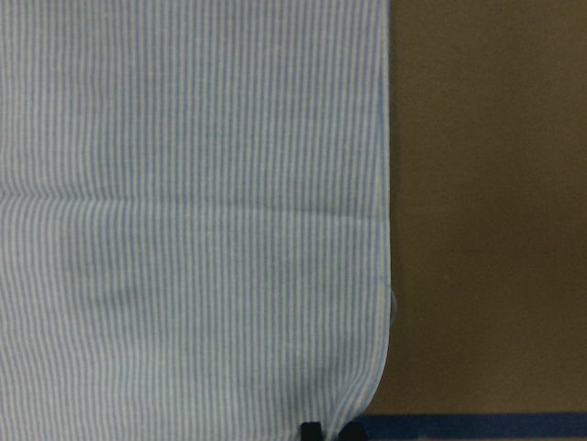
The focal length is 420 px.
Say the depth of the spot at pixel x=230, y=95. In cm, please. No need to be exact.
Around 14 cm.
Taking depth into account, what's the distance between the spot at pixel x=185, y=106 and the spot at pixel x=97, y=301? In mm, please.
Around 74 mm.
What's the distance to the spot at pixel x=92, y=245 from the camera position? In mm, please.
Around 144 mm.
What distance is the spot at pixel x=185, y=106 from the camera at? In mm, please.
Around 140 mm.
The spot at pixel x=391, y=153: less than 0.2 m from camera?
Yes.
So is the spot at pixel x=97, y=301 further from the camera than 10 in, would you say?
No.
